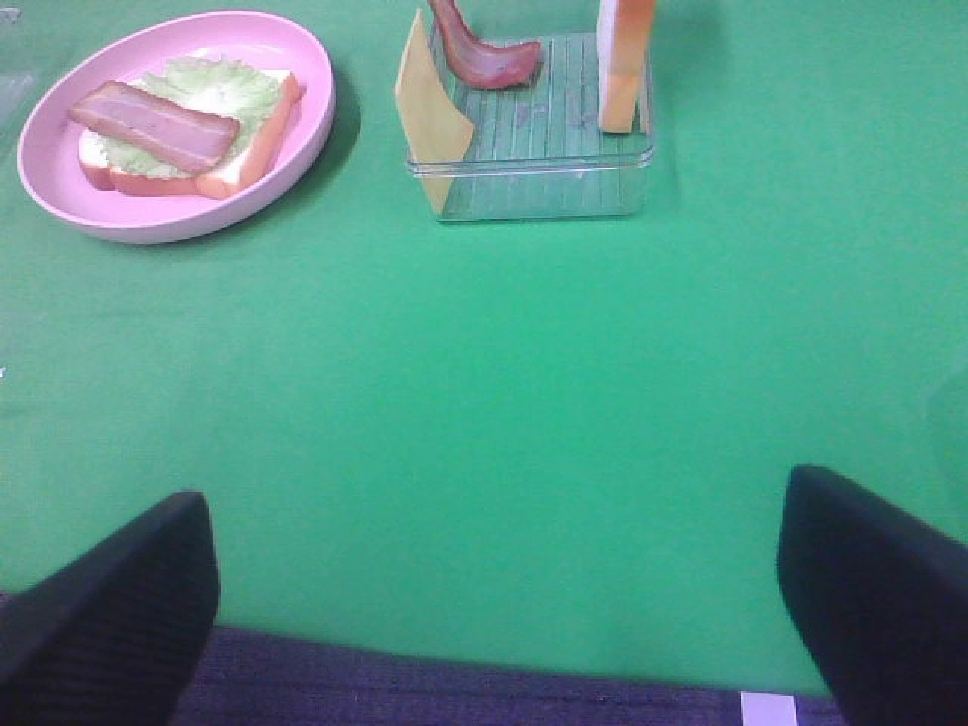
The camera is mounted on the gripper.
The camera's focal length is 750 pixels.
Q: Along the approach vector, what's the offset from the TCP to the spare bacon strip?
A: Roughly 44.0 cm.
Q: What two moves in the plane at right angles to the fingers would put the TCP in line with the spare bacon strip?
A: 1.3 cm to the right, 6.5 cm up.
